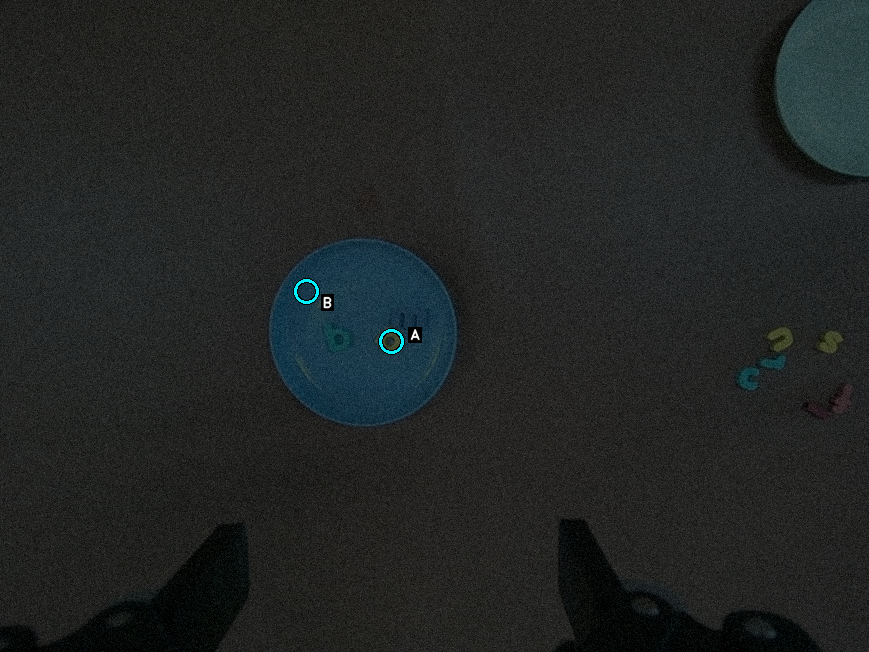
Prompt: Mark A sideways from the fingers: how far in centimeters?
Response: That's 4.1 cm to the left.

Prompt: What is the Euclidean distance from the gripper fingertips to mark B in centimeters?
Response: I'd put it at 43.2 cm.

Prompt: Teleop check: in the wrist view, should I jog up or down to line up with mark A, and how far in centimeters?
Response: Roughly 1.6 cm up.

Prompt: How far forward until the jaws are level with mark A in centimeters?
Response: That'd be 40.7 cm.

